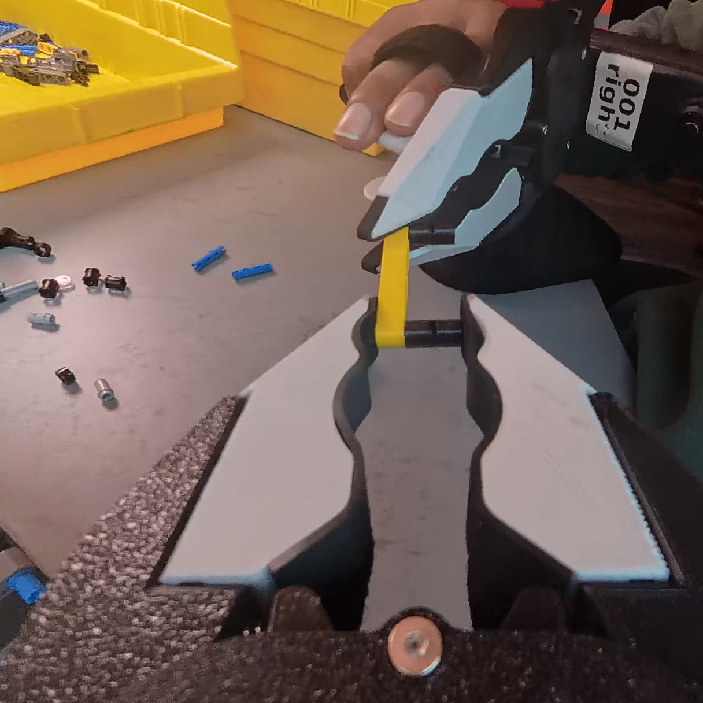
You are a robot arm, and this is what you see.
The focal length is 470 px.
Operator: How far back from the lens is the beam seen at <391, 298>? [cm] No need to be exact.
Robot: 14 cm
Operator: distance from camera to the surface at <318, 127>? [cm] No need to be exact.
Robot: 44 cm
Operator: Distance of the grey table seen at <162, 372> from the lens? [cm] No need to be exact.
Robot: 24 cm
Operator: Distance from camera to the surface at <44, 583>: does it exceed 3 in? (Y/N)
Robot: Y
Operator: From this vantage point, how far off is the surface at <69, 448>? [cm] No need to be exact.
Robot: 21 cm
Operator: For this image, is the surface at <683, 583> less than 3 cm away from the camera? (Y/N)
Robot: N
